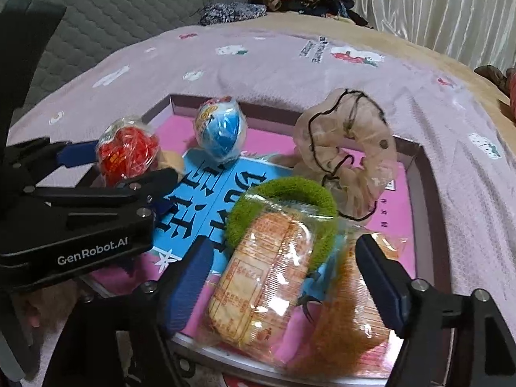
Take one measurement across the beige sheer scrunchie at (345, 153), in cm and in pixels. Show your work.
Physical size ~ 9.2 cm
Opposite edges: (302, 113), (391, 182)
Size in pixels = sqrt((391 - 302)**2 + (182 - 113)**2) = 113 px
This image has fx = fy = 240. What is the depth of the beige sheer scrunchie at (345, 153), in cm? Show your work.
Depth = focal length * physical size / size in pixels = 240 * 9.2 / 113 = 19.5 cm
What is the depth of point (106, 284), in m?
0.123
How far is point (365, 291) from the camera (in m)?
0.117
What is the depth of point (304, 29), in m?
0.776
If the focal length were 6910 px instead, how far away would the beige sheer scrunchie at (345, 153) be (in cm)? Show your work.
Depth = focal length * physical size / size in pixels = 6910 * 9.2 / 113 = 562.6 cm
